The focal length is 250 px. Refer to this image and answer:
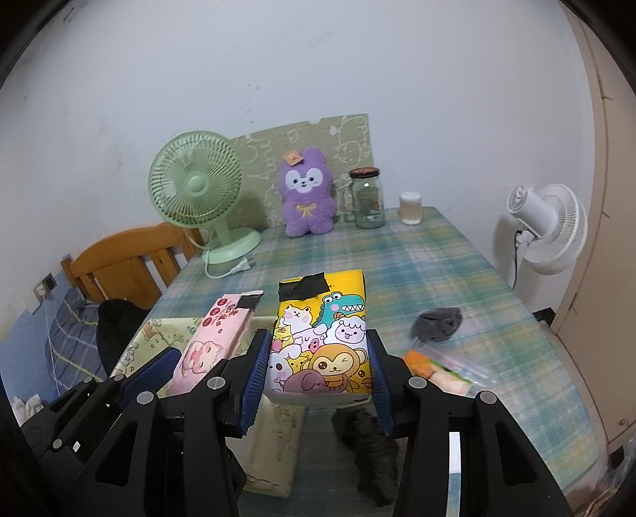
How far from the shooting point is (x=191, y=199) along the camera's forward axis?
442 millimetres

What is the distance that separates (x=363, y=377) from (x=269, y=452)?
0.096 metres

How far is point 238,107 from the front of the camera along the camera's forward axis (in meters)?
0.516

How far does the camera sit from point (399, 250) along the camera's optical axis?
1.549 ft

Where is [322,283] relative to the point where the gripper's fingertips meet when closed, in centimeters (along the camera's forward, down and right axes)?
(0.8, -3.1, 0.2)

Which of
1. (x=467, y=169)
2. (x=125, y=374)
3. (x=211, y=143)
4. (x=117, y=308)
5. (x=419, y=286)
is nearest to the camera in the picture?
(x=125, y=374)

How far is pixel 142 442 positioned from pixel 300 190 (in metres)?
0.570

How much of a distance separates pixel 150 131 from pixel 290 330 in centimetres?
78.7

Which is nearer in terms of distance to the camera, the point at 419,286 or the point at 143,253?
the point at 419,286

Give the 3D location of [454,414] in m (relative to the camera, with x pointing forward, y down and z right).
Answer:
(0.061, 0.046, 0.045)

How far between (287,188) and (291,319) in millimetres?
508

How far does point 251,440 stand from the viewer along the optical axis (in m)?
0.127

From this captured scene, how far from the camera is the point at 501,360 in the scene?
22.2cm

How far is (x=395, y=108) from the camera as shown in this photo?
509 millimetres

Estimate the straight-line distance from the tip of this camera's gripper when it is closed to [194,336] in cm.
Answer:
8.7

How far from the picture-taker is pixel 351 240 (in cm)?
54.8

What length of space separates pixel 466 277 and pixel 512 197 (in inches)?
15.87

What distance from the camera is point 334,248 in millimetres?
527

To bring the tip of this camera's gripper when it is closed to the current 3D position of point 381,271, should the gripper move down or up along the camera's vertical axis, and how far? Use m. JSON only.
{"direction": "up", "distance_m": 0.042}

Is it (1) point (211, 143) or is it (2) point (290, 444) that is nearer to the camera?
(2) point (290, 444)

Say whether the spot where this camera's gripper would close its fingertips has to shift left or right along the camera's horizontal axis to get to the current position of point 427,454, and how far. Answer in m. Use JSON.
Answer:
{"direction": "right", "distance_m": 0.027}

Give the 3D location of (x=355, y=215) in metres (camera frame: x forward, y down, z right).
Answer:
(0.574, -0.140, 0.096)

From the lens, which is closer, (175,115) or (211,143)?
(211,143)

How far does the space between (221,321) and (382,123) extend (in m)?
0.619

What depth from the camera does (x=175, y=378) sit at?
0.422 feet

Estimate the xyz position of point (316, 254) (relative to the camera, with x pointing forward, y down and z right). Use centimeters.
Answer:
(51.8, -4.1, 0.1)

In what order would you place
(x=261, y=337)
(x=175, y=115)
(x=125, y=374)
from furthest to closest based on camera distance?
(x=175, y=115) → (x=125, y=374) → (x=261, y=337)
